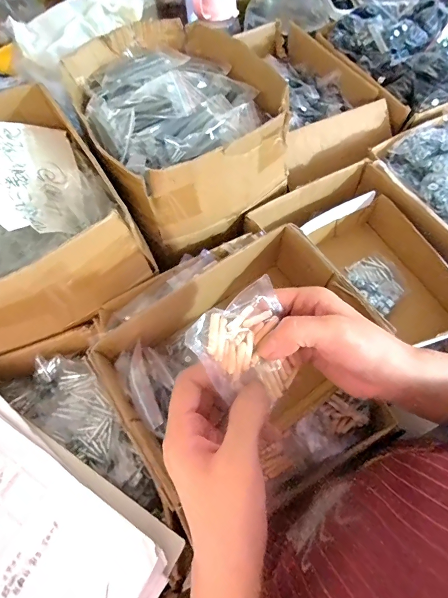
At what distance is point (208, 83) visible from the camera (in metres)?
0.562

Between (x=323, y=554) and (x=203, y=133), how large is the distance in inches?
19.33

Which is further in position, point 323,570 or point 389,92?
point 389,92

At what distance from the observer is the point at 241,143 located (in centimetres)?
44.4

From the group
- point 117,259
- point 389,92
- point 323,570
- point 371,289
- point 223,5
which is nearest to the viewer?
point 323,570

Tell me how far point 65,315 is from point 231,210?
0.271 metres

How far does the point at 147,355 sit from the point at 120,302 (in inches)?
5.12

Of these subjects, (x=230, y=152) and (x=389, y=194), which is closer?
(x=230, y=152)

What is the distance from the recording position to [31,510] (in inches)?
13.59

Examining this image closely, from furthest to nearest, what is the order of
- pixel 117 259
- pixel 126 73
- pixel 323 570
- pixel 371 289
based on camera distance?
pixel 126 73
pixel 371 289
pixel 117 259
pixel 323 570

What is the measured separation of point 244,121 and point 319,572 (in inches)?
20.40

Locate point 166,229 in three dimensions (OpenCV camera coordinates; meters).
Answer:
(-0.080, -0.096, 0.484)

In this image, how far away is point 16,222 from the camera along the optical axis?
41.7 cm

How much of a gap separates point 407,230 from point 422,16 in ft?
1.622

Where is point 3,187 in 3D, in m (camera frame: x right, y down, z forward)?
(-0.285, -0.145, 0.449)

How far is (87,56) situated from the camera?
0.572 meters

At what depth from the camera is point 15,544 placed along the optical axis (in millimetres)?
332

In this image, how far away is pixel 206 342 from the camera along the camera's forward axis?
25.0 cm

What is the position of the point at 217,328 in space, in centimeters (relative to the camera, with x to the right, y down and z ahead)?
(-0.5, 2.2, 25.4)

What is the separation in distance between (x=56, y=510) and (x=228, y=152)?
1.446 ft

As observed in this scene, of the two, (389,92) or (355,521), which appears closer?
(355,521)

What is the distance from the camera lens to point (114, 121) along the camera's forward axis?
49.8 centimetres

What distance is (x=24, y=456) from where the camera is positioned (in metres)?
0.369
